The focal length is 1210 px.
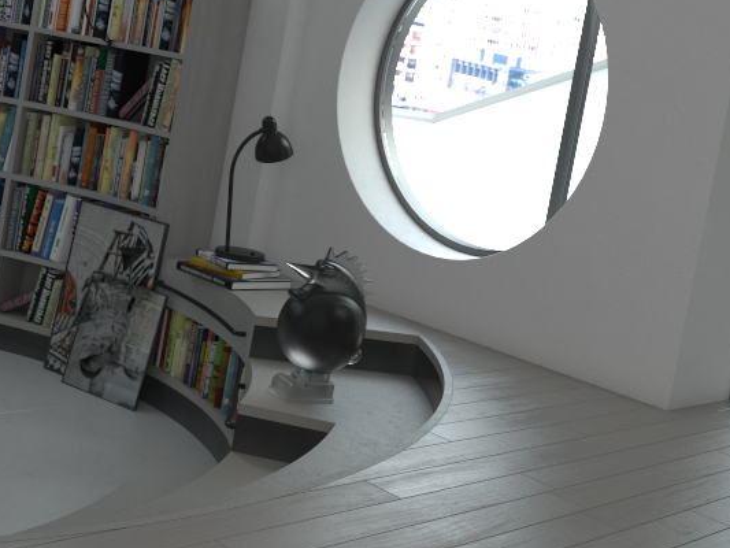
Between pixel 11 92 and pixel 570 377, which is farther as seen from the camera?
pixel 11 92

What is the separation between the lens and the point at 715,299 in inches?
183

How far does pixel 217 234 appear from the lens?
606 cm

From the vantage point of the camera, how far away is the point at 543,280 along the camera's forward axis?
492 cm

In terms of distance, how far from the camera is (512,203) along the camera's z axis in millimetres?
25037

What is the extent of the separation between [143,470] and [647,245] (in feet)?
7.19

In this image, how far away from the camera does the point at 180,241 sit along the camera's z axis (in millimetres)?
5942

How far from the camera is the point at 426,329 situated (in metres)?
5.25

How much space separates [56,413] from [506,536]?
3044 millimetres

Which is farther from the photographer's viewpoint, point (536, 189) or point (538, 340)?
point (536, 189)

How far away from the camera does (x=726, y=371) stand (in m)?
4.87

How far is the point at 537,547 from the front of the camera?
116 inches

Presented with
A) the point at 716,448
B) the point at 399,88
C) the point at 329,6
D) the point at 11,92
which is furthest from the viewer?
the point at 399,88

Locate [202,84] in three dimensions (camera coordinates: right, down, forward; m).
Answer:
(-0.78, -0.91, 5.79)

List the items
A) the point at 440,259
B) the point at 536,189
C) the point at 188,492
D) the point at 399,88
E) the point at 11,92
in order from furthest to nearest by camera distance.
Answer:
the point at 399,88 → the point at 536,189 → the point at 11,92 → the point at 440,259 → the point at 188,492

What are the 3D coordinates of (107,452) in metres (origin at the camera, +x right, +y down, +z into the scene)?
(-1.06, 0.73, 5.12)

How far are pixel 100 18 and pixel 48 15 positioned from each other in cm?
30

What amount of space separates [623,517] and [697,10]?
6.81 feet

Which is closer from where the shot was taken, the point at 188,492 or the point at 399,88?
the point at 188,492

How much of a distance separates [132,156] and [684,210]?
280 cm

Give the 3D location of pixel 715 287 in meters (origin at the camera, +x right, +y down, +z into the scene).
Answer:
(1.34, 0.05, 4.63)

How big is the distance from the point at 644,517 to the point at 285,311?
1.60 meters

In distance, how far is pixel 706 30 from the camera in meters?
4.42
